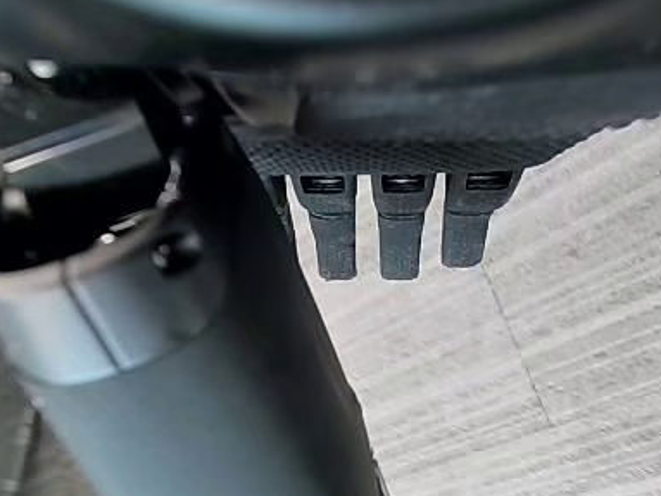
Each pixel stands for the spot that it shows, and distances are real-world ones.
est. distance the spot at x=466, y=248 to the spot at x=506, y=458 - 54.2 centimeters
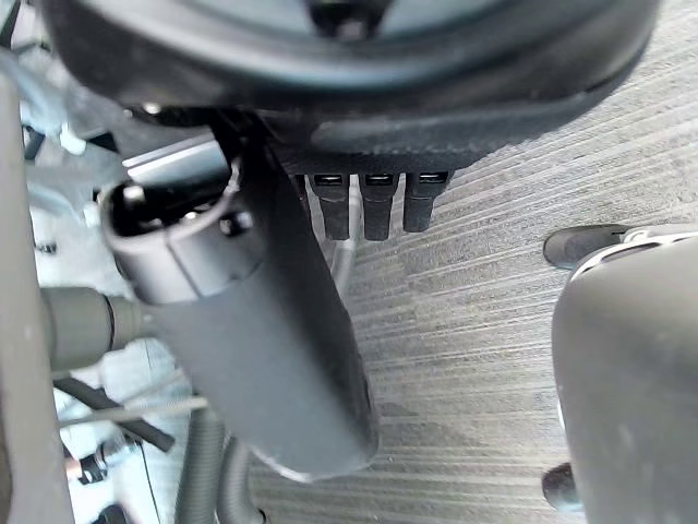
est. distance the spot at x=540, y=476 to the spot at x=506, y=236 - 42.1 centimeters
